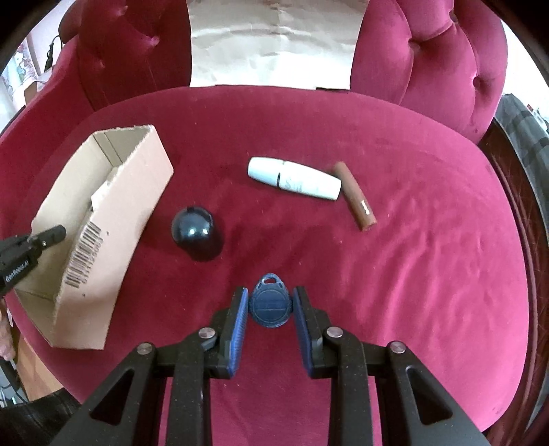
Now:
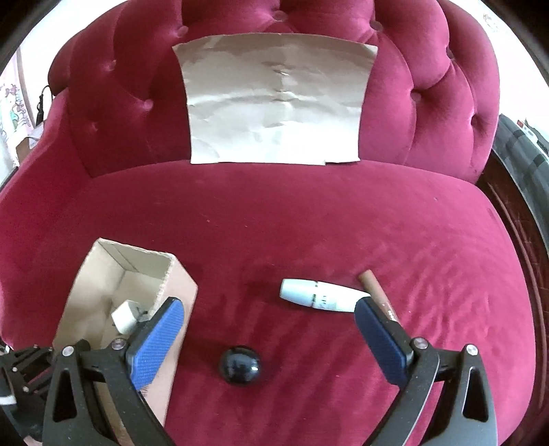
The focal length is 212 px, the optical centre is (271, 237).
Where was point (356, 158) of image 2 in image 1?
[347, 87]
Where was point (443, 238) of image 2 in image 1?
[431, 164]
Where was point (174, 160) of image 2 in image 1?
[174, 87]
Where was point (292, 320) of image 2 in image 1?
[257, 199]
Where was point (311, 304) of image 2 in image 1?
[277, 183]
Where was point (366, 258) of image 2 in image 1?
[343, 157]
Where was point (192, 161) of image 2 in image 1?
[191, 85]
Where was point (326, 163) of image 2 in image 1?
[316, 88]
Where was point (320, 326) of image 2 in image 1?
[286, 207]
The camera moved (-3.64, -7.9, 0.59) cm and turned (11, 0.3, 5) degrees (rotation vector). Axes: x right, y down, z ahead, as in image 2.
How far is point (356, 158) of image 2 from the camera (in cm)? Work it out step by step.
In image 1: (347, 87)
Lens distortion: too large to triangulate
Depth by eye ≈ 33.5 cm
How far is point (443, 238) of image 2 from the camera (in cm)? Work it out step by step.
In image 1: (431, 164)
Lens distortion: too large to triangulate
Depth by eye ≈ 23.5 cm
